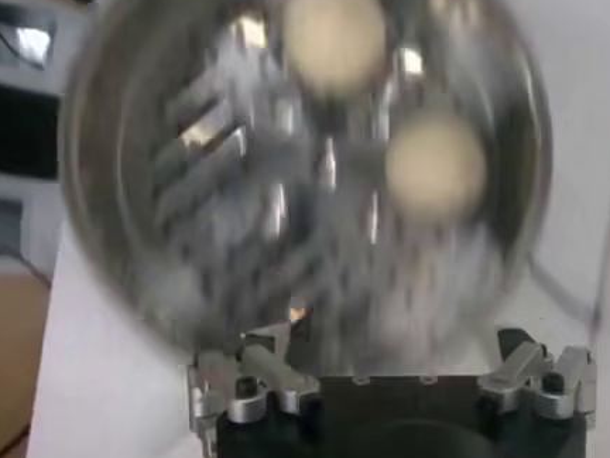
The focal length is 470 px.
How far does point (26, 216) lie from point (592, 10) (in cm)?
104.9

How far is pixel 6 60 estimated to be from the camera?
40.08 inches

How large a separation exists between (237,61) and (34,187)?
0.82m

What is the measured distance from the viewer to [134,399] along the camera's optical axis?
1.689ft

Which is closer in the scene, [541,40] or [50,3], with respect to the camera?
[541,40]

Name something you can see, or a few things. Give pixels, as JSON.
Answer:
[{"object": "pot", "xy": [163, 241]}]

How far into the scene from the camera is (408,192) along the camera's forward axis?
1.099 ft

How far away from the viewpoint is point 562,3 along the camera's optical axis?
0.49m

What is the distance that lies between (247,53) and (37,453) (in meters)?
0.46

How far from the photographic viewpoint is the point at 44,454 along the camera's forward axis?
518 millimetres

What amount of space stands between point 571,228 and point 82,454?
587 millimetres

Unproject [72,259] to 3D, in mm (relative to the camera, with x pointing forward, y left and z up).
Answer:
(514, 239, -31)

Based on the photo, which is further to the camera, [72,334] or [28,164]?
[28,164]

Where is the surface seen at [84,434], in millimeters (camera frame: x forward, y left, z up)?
(517, 229, -215)

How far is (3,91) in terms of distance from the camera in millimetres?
887

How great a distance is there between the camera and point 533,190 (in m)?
0.29

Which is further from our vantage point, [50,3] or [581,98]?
[50,3]

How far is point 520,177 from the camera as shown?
0.30 m
